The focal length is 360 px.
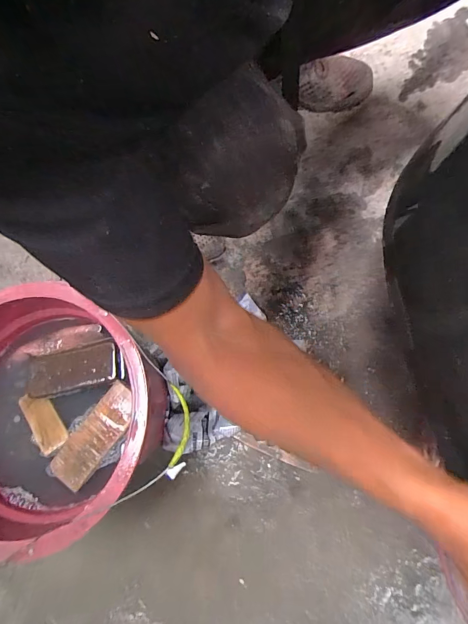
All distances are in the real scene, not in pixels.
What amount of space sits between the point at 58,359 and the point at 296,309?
359mm

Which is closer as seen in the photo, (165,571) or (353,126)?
(165,571)

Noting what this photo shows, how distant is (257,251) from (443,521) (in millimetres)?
462

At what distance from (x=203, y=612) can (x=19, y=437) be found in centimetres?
35.9

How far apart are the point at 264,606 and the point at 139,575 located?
0.617 feet

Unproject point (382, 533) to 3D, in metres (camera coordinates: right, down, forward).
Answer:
(0.209, 0.311, 0.506)

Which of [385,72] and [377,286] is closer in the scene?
[377,286]

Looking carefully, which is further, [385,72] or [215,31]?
[385,72]

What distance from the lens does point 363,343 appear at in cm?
55.7

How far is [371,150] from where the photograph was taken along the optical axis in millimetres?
632

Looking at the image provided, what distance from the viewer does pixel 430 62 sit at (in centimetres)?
67.8

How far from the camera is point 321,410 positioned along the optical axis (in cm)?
26.1

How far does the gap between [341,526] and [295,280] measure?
36.9cm

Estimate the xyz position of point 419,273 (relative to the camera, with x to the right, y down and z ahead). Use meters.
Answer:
(0.180, -0.037, 0.348)

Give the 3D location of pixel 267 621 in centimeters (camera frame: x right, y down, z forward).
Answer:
(4.7, 43.0, 50.1)

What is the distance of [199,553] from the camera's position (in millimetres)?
534

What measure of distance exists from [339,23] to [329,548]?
2.149ft

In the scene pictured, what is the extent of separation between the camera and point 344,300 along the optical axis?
0.581m

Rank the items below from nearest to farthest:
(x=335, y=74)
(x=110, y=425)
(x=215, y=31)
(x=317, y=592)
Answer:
(x=215, y=31) → (x=110, y=425) → (x=317, y=592) → (x=335, y=74)

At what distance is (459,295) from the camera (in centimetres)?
31.1

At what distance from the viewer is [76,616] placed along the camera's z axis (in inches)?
21.14

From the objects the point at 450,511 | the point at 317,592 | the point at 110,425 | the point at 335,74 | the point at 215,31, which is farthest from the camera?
the point at 335,74

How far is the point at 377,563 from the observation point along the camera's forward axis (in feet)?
1.626
